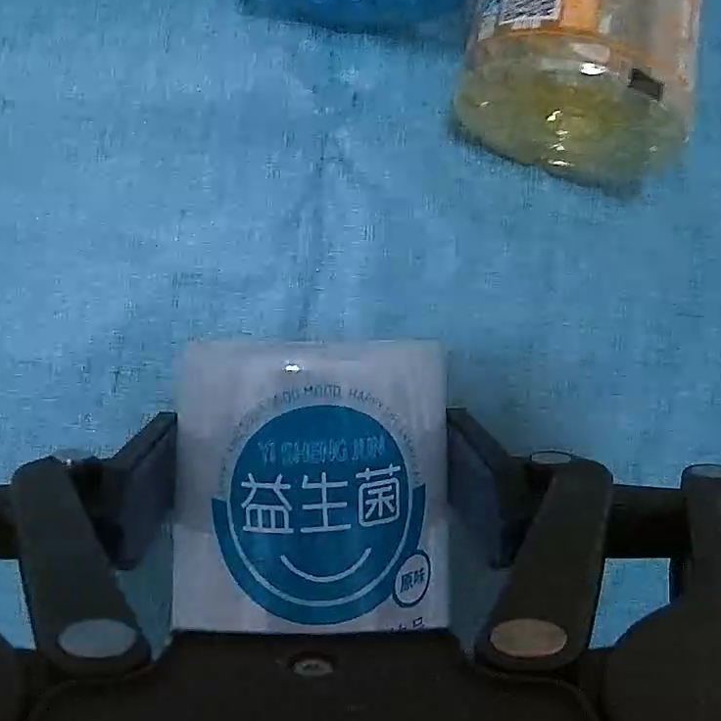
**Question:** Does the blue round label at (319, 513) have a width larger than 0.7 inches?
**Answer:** Yep

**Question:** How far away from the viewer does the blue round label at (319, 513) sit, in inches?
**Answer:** 4.6

